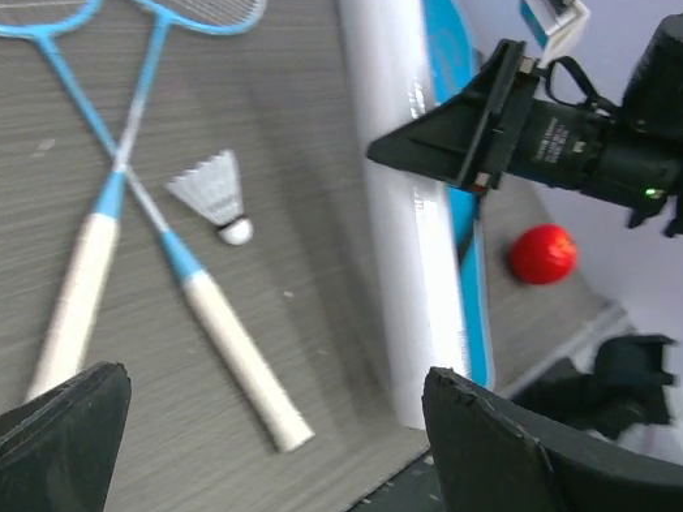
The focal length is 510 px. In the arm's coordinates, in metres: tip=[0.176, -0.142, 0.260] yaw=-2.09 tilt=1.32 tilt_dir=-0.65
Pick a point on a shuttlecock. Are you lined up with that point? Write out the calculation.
Shuttlecock: at (207, 188)
Going straight down, the gripper lands at: (103, 464)
Error right in the image ≈ 0.047 m
Error up in the image ≈ 0.220 m
Image right, in the arm's axes = (cos(yaw), sin(yaw)) = (cos(-2.09), sin(-2.09)) = (-0.496, -0.868)
Image up, in the arm's axes = (-sin(yaw), cos(yaw)) = (0.868, -0.496)
Move = error right × image right + error up × image up = 0.047 × (-0.496, -0.868) + 0.220 × (0.868, -0.496) = (0.168, -0.150) m
Goal = tip + move = (0.176, -0.142) + (0.168, -0.150) = (0.344, -0.292) m
Distance to move = √(0.168² + (-0.150)²) = 0.225 m
Lined up (within 0.02 m)? 0.225 ≥ 0.02, so no
